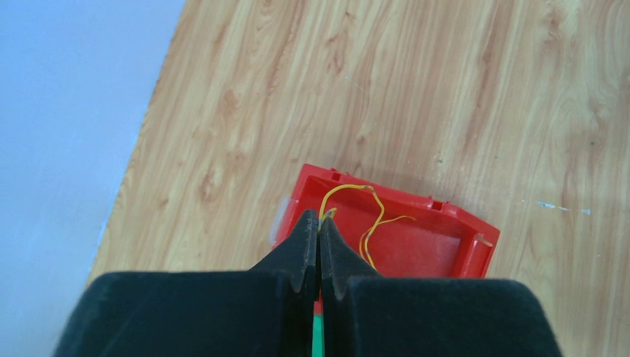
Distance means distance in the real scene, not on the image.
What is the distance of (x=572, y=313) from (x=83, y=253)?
0.572 metres

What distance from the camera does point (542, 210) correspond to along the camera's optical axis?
0.299 metres

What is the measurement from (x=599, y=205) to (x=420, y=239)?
0.525 feet

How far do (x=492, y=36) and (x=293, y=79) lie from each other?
232mm

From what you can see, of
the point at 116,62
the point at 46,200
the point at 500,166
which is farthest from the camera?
the point at 116,62

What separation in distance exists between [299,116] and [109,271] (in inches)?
13.36

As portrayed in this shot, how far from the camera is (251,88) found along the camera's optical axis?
1.405 feet

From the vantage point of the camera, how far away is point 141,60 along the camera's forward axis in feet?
1.495

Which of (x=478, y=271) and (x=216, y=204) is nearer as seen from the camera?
(x=478, y=271)

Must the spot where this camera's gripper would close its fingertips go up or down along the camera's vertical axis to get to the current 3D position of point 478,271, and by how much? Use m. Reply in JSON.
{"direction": "down", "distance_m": 0.058}

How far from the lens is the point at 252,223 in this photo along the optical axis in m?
0.389

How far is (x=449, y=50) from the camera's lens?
0.356 meters

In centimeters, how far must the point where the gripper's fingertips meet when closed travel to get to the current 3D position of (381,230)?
20.3

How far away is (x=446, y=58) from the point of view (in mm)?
356

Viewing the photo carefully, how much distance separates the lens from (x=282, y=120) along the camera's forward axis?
40.4 centimetres

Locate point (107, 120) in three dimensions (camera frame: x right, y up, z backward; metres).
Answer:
(-0.289, 0.083, -0.430)

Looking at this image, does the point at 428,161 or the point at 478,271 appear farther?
the point at 428,161

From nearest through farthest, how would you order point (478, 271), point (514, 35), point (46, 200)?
point (478, 271)
point (514, 35)
point (46, 200)

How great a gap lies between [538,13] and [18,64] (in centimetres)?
55.0

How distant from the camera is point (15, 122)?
1.120 ft

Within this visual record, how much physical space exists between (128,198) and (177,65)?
209 millimetres

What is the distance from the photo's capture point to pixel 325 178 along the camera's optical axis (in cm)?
28.8

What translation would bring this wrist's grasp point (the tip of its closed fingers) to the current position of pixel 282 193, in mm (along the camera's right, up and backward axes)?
(-45, 5, -236)

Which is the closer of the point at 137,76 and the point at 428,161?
the point at 428,161

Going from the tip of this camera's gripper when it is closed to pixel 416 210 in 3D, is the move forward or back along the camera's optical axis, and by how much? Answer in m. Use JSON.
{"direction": "forward", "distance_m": 0.131}

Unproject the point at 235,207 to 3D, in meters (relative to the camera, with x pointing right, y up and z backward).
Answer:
(-0.106, -0.032, -0.400)

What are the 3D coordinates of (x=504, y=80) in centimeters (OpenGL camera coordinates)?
(19.2, 10.6, -33.2)
